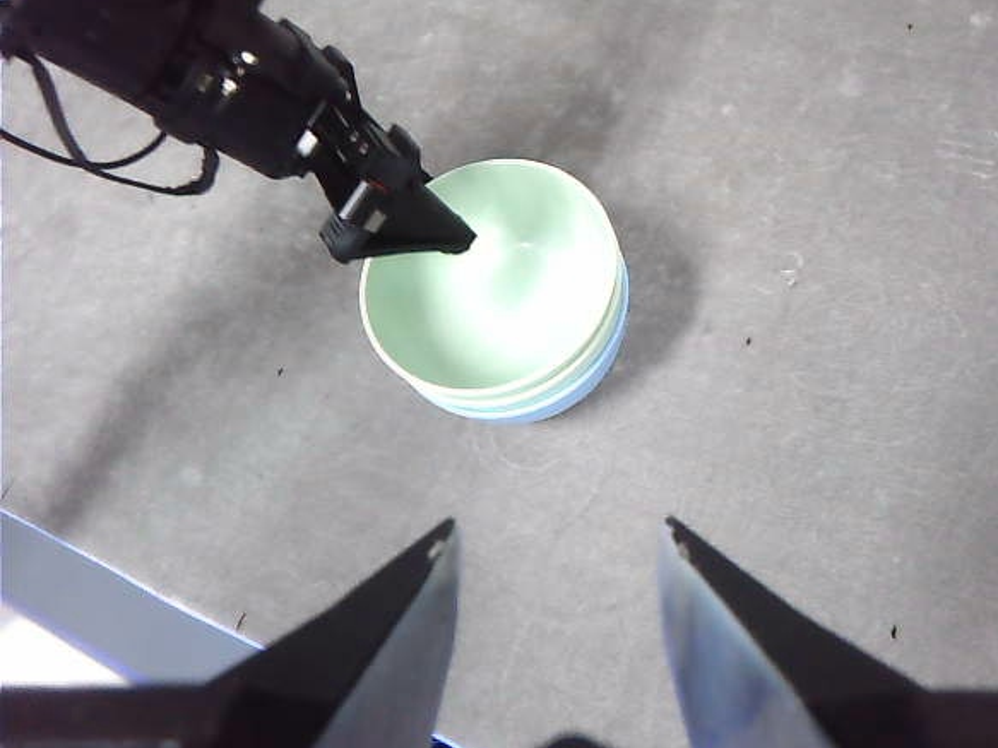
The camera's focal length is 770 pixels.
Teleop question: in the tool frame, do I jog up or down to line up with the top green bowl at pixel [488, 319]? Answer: Down.
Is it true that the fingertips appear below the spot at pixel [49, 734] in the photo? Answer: No.
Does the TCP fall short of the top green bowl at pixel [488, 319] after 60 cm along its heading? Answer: No.
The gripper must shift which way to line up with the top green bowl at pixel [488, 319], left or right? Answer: left
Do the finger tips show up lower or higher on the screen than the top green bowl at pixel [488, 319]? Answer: Lower.
